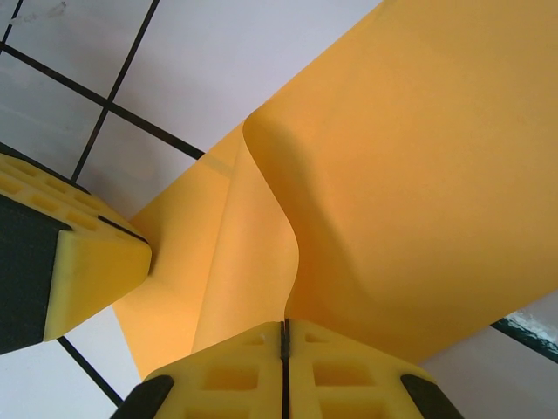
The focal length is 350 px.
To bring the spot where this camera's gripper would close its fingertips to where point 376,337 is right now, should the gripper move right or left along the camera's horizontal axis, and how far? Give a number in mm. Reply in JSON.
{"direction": "right", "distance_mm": 26}

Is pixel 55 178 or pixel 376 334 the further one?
pixel 55 178

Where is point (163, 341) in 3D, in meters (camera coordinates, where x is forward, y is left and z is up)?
(0.129, 0.043, -0.048)

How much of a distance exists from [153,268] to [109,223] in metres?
0.024

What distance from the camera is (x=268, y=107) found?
122 mm

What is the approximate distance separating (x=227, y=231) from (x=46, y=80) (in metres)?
0.137

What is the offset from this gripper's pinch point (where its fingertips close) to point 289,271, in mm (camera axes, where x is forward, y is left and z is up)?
(17, -1, 16)

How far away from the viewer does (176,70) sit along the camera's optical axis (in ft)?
0.462

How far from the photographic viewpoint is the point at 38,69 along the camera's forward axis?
0.178 metres

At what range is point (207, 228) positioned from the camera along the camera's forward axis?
0.127 m

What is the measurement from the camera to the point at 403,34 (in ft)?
0.349

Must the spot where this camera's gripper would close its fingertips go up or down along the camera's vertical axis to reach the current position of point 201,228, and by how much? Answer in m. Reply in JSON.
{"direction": "up", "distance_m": 0.029}

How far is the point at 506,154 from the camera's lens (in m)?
0.092

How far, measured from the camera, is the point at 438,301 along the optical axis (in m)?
0.094

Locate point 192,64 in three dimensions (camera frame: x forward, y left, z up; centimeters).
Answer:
(13.8, 3.5, 6.0)

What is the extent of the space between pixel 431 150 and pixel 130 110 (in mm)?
122

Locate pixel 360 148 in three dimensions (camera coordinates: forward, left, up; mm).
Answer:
(108, -26, 20)

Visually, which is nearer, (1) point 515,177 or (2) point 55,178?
(1) point 515,177

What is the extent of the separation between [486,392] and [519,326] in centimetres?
1.9

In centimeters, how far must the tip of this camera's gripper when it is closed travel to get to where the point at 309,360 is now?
2.6

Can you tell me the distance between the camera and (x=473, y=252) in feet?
0.303

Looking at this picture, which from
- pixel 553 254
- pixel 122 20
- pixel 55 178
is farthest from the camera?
pixel 122 20

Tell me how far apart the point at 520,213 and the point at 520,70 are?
0.129 ft

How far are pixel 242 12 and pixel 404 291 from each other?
0.116 metres

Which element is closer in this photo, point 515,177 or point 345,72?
point 515,177

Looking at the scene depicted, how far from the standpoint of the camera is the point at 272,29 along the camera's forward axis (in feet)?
0.411

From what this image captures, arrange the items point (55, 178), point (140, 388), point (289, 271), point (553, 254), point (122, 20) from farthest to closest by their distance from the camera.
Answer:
point (122, 20)
point (55, 178)
point (289, 271)
point (553, 254)
point (140, 388)
